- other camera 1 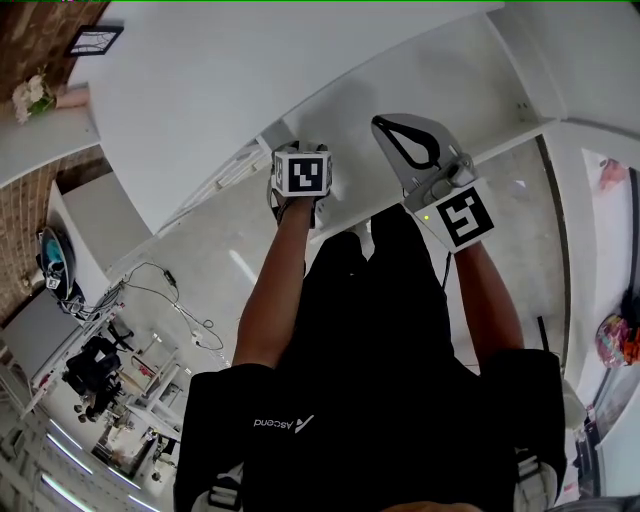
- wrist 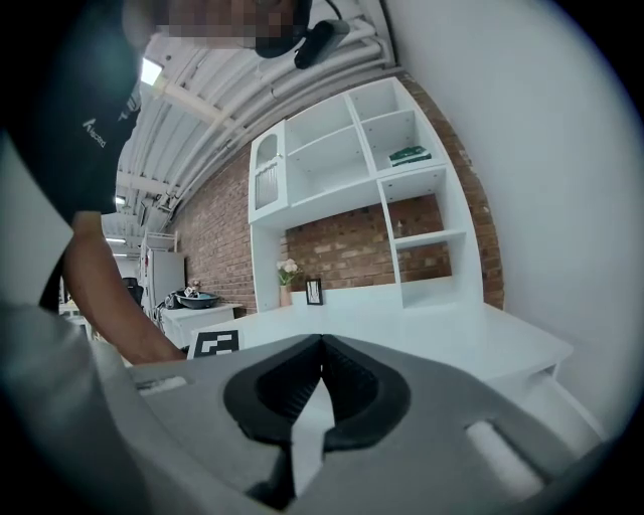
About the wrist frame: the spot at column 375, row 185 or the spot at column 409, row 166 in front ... the spot at column 409, row 166
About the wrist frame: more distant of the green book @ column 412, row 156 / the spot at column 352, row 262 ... the spot at column 352, row 262
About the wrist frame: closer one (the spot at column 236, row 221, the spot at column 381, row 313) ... the spot at column 381, row 313
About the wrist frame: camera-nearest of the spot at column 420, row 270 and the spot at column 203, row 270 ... the spot at column 420, row 270
